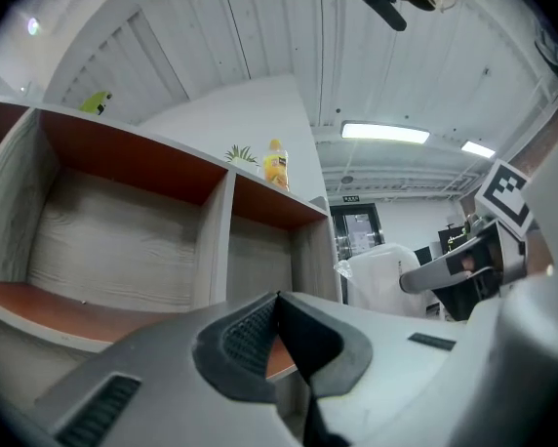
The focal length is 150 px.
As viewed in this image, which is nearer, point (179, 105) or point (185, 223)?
point (185, 223)

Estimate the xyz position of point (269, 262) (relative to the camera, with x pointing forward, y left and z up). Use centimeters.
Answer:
(36.3, 2.3, -9.7)

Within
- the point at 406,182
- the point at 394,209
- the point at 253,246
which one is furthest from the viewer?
the point at 394,209

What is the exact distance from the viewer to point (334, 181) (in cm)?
269.3

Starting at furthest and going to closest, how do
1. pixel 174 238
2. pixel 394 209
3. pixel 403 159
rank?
pixel 394 209 → pixel 403 159 → pixel 174 238

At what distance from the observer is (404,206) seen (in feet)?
10.475

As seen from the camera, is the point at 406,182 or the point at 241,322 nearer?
the point at 241,322

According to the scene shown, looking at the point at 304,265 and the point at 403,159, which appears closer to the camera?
the point at 304,265

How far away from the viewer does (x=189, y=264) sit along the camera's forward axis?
239 millimetres

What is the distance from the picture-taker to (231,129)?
0.780 m

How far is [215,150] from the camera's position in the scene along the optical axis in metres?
0.710

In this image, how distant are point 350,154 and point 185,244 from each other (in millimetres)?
2564

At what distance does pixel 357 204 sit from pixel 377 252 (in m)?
3.837

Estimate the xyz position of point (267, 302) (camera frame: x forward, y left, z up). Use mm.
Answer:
(94, 7, -54)

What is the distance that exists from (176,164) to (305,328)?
0.753 ft

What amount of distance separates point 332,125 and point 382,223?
2.648 metres

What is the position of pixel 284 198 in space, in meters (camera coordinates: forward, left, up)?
(0.268, -0.010, 0.046)

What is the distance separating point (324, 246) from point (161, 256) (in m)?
0.336

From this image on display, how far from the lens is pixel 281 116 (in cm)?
77.1

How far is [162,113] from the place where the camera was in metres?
1.227

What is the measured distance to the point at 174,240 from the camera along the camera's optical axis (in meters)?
0.230

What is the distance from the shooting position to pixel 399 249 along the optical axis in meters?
0.161

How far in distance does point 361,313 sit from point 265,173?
32.5 centimetres
